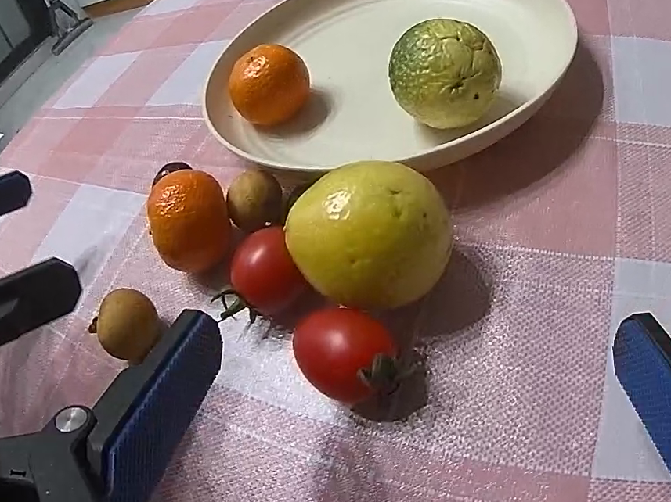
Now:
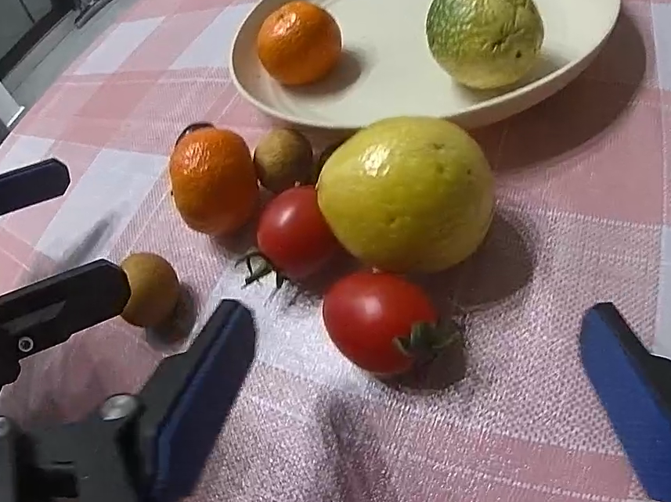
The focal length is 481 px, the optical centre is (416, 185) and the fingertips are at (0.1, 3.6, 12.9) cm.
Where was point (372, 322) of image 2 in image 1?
[338, 355]
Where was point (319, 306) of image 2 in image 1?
[289, 340]
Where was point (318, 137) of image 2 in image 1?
[287, 178]
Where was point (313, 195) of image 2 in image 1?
[282, 236]
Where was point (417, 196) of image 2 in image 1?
[376, 239]
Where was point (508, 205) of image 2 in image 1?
[466, 241]
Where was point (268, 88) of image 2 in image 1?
[239, 129]
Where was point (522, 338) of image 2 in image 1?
[480, 367]
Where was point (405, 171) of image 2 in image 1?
[364, 216]
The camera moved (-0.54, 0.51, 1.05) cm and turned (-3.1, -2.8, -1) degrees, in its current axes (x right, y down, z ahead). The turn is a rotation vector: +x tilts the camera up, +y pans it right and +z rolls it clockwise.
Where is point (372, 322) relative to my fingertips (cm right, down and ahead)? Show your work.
Same point in image 1: (338, 355)
Lens distortion: too large to triangulate
Depth by eye ≈ 13.0 cm
Right of the camera = (x - centre x) · depth / focal length = (372 - 416) · 13.0 / 481 = -1.2 cm
Down from the camera = (y - centre y) · depth / focal length = (322 - 185) · 13.0 / 481 = 3.7 cm
Offset = (right, down, depth) - fingertips = (-1.2, 3.7, 13.0) - (0.1, 3.6, 12.9) = (-1.3, 0.1, 0.1) cm
Between the fingers? yes
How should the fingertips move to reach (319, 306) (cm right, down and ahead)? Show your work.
Same point in image 1: (289, 340)
Lens distortion: small
Corrected for the turn = (289, 340) rotated by (3.1, 2.8, 1) degrees = (313, 308)
Parallax in x = 313 - 319 = -6 px, too small to triangulate
Depth by eye ≈ 16.6 cm
Right of the camera ≈ -3.5 cm
Down from the camera ≈ 4.3 cm
Offset = (right, down, depth) - fingertips = (-3.5, 4.3, 16.6) - (0.1, 3.6, 12.9) = (-3.6, 0.7, 3.7) cm
Between the fingers? no
